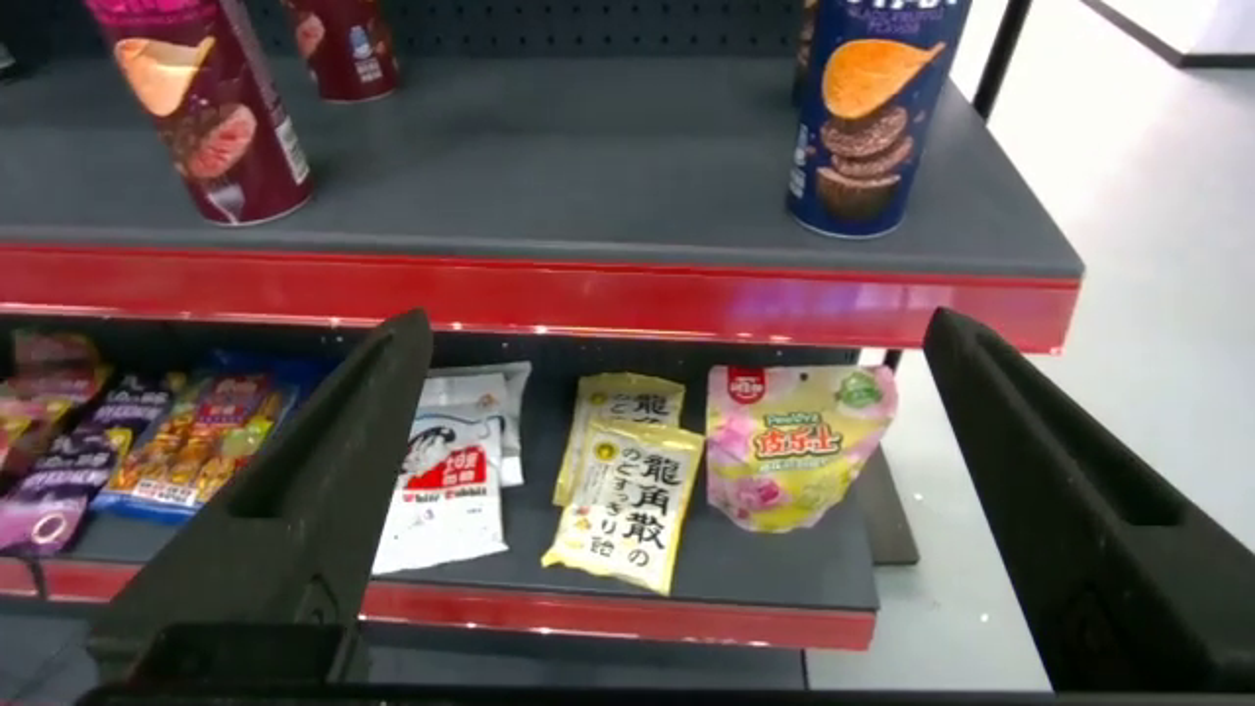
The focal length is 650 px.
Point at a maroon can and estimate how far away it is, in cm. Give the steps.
Pixel: (206, 99)
Endpoints: (155, 123), (265, 66)
Size in the image = sqrt((265 - 155)^2 + (123 - 66)^2) = 124 px
Real size ≈ 6.1 cm
Depth = focal length * real size / size in the image = 650 * 6.1 / 124 = 32.0 cm
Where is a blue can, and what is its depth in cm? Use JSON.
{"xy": [875, 108], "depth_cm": 30.4}
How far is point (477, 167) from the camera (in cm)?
42.0
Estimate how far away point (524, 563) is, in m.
0.68
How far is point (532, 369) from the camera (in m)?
0.87
